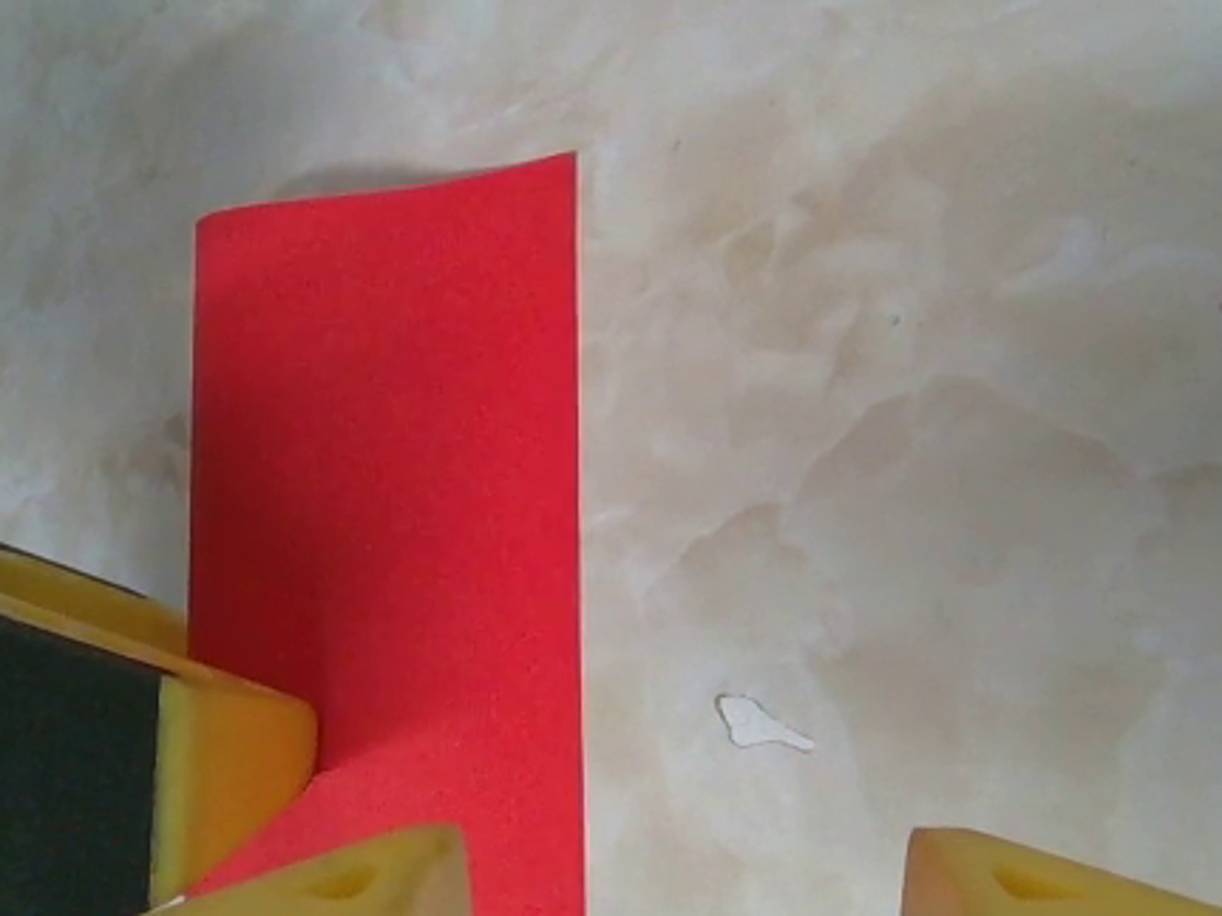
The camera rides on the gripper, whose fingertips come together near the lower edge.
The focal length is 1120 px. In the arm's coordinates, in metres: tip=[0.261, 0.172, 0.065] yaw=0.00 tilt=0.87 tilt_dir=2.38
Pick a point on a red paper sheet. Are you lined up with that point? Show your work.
Red paper sheet: at (387, 338)
Going straight down, the gripper lands at: (983, 787)
Error right in the picture ≈ -0.112 m
Error up in the picture ≈ 0.070 m
Picture right, in the arm's axes = (cos(yaw), sin(yaw)) = (cos(0.00), sin(0.00)) = (1.000, 0.000)
Picture up, in the arm's axes = (-sin(yaw), cos(yaw)) = (0.000, 1.000)
Move = error right × picture right + error up × picture up = -0.112 × (1.000, 0.000) + 0.070 × (0.000, 1.000) = (-0.112, 0.070) m
Goal = tip + move = (0.261, 0.172) + (-0.112, 0.070) = (0.149, 0.242) m
Distance to move = √((-0.112)² + 0.070²) = 0.132 m
Lined up (within 0.02 m)? 0.132 ≥ 0.02, so no
